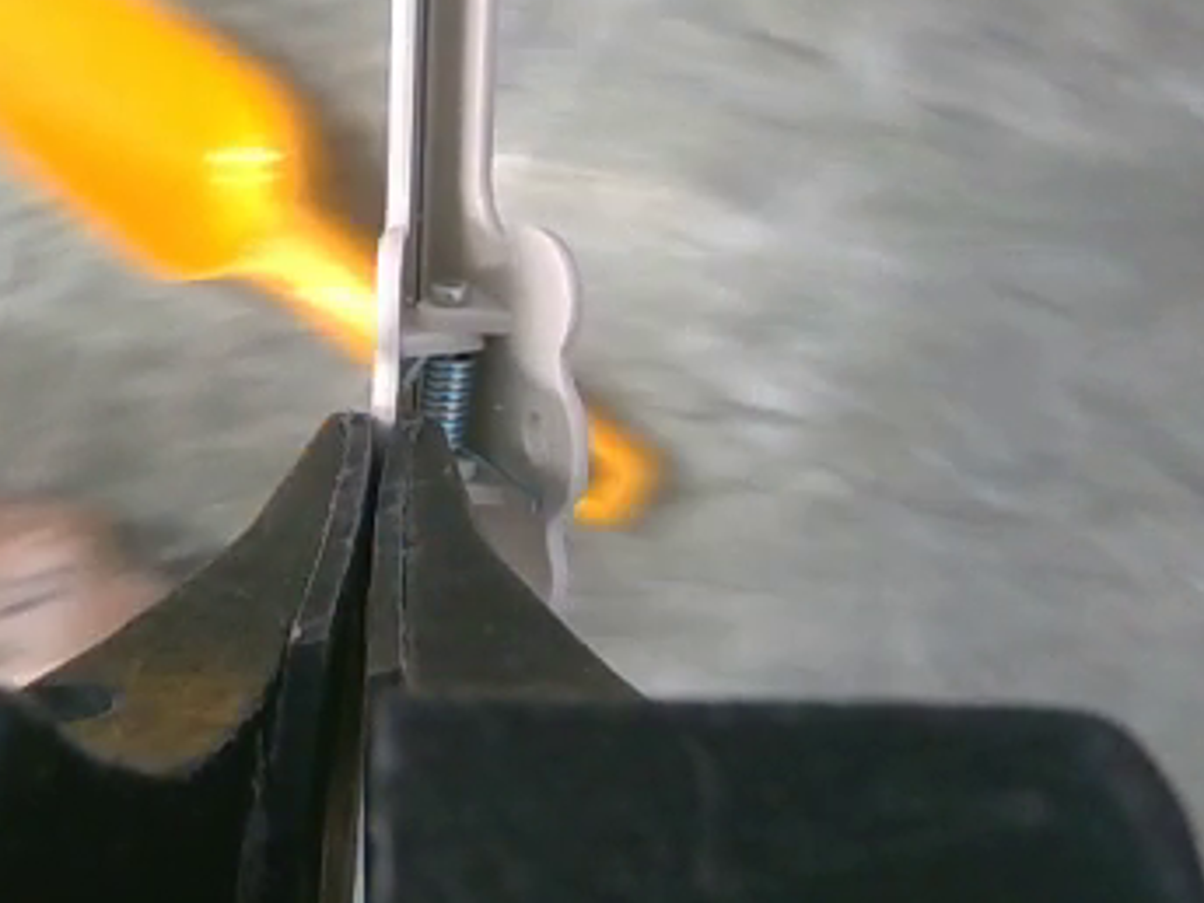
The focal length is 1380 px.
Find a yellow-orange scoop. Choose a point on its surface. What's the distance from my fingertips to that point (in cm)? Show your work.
Where the fingertips would meet: pixel (382, 444), depth ≈ 14.9 cm
Yellow-orange scoop: pixel (106, 96), depth ≈ 37.7 cm
Forward = object depth - fingertip depth = 37.7 - 14.9 = 22.8 cm
Right of the fingertips ≈ -8.4 cm
Down from the fingertips ≈ -6.7 cm
Total distance = √(forward² + right² + down²) = √(22.8² + (-8.4)² + (-6.7)²) = 25.2 cm
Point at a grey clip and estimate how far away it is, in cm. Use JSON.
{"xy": [470, 288], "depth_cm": 15.7}
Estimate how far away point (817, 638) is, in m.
0.329
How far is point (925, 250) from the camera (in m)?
0.329
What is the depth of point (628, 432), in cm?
35.0
